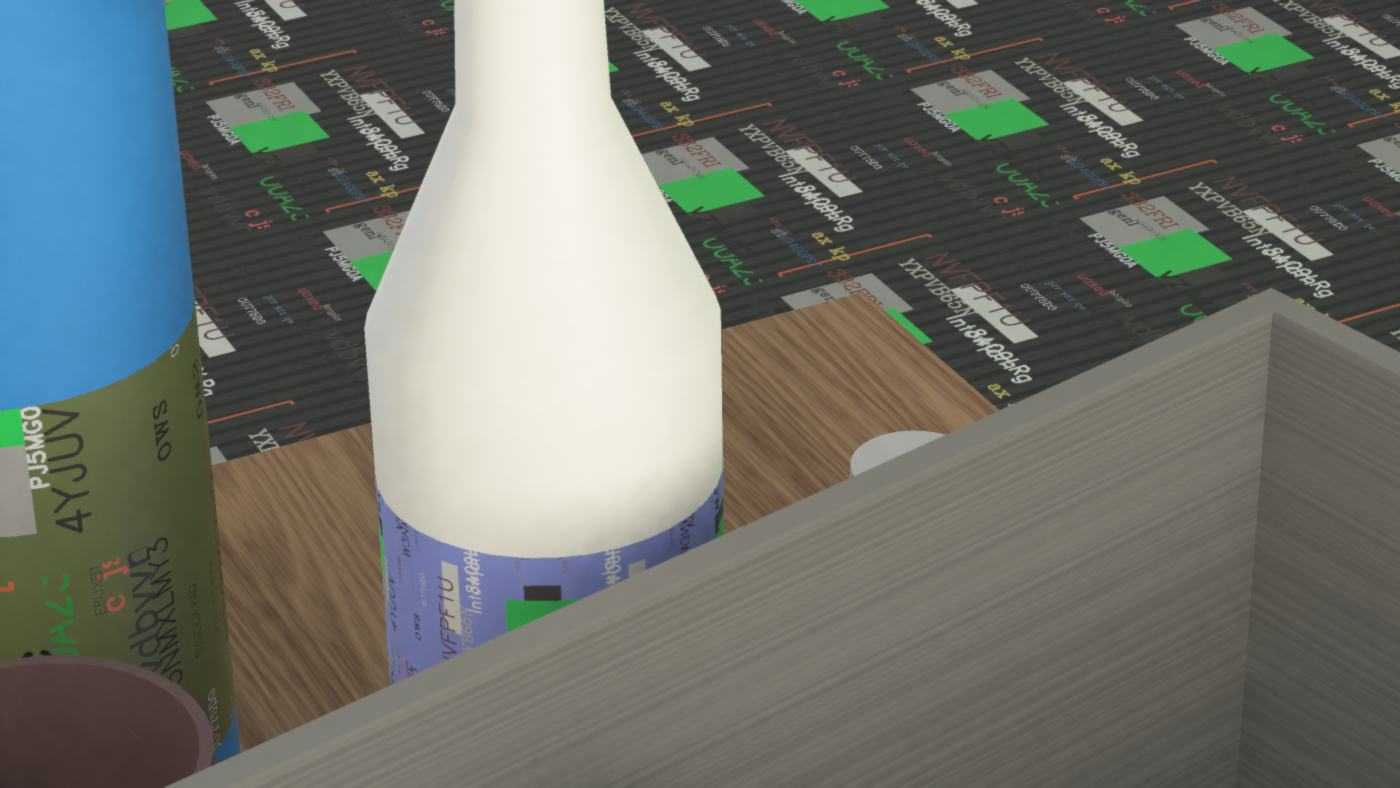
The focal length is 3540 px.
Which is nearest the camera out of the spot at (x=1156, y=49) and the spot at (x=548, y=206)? The spot at (x=548, y=206).
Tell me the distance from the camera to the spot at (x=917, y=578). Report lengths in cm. 74.3cm.
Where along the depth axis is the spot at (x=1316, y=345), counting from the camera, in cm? 77.8cm.
